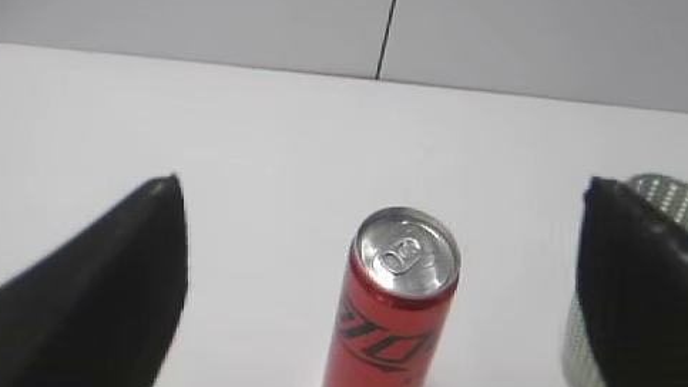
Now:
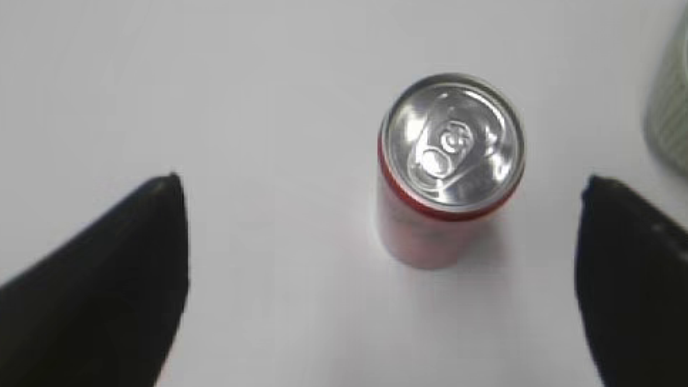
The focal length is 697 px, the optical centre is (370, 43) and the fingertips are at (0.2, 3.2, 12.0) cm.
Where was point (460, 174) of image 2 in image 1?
[411, 274]
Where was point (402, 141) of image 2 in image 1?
[370, 247]
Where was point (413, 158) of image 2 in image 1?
[378, 259]
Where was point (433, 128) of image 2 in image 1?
[394, 240]
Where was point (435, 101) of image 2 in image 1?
[396, 225]
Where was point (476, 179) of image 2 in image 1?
[422, 280]
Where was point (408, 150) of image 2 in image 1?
[374, 253]
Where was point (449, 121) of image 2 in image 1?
[405, 238]
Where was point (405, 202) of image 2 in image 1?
[368, 292]
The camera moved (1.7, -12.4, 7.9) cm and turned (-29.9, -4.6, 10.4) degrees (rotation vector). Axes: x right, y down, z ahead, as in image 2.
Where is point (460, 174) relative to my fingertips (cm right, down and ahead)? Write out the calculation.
Match in image 1: (411, 274)
Lens distortion: small
Corrected for the turn = (411, 274) rotated by (29.9, 4.6, -10.4) degrees = (474, -114)
Parallax in y = -114 - 174 = -288 px
Pixels from centre = -114 - 43 = -157 px
Depth = (focal length × move down - pixels from centre × move ahead) / parallax = (697 × (-12.4) - (-157) × 7.9) / (-288) = (-8642.8 - (-1240.3)) / (-288) = -7402.5 / (-288) = 25.7 cm
Right of the camera = (x - centre x) × depth / focal length = (460 - 370) × 25.7 / 697 = 3.3 cm
Down from the camera = (y - centre y) × depth / focal length = (174 - 43) × 25.7 / 697 = 4.8 cm
From the fingertips = (right, down, depth) - fingertips = (3.3, 4.8, 25.7) - (0.2, 3.2, 12.0) = (3.1, 1.6, 13.7) cm
Would closing now pinch that exact spot? no
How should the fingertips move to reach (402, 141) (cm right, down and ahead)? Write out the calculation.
Match in image 1: (370, 247)
Lens distortion: small
Corrected for the turn = (370, 247) rotated by (29.9, 4.6, -10.4) degrees = (430, -132)
Parallax in y = -132 - 141 = -273 px
Pixels from centre = -132 - 43 = -175 px
Depth = (focal length × move down - pixels from centre × move ahead) / parallax = (697 × (-12.4) - (-175) × 7.9) / (-273) = (-8642.8 - (-1382.5)) / (-273) = -7260.3 / (-273) = 26.6 cm
Right of the camera = (x - centre x) × depth / focal length = (402 - 370) × 26.6 / 697 = 1.2 cm
Down from the camera = (y - centre y) × depth / focal length = (141 - 43) × 26.6 / 697 = 3.7 cm
From the fingertips = (right, down, depth) - fingertips = (1.2, 3.7, 26.6) - (0.2, 3.2, 12.0) = (1.0, 0.5, 14.6) cm
Would closing now pinch that exact spot? no
